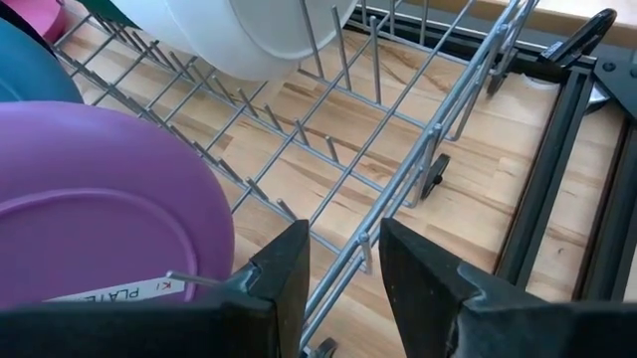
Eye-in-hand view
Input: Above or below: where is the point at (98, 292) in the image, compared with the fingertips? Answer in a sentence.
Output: The point at (98, 292) appears below the fingertips in the image.
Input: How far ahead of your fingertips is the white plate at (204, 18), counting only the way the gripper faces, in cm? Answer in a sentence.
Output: The approach depth from the fingertips to the white plate at (204, 18) is about 12.4 centimetres.
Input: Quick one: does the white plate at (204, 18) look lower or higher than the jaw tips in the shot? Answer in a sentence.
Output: The white plate at (204, 18) is higher in the shot.
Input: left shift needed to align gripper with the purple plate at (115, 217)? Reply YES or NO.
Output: YES
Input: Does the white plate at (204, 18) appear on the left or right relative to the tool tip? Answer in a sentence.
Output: To bring the tool in line with the white plate at (204, 18), nudge it left.
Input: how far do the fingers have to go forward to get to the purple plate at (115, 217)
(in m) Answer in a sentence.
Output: Moving straight along its axis, the tool tip reaches the level of the purple plate at (115, 217) after 0.042 metres.
